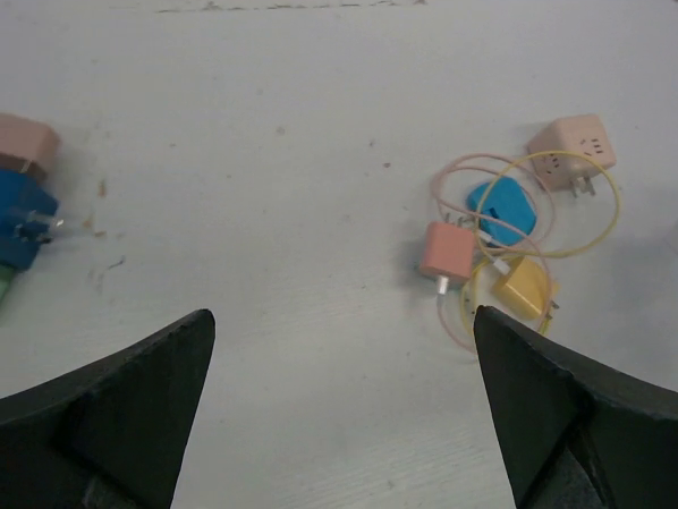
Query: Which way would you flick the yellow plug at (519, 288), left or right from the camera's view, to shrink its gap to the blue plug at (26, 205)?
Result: Left
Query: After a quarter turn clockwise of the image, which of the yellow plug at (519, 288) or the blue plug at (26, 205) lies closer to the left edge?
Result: The yellow plug
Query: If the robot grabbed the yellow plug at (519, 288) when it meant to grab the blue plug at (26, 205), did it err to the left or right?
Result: Right
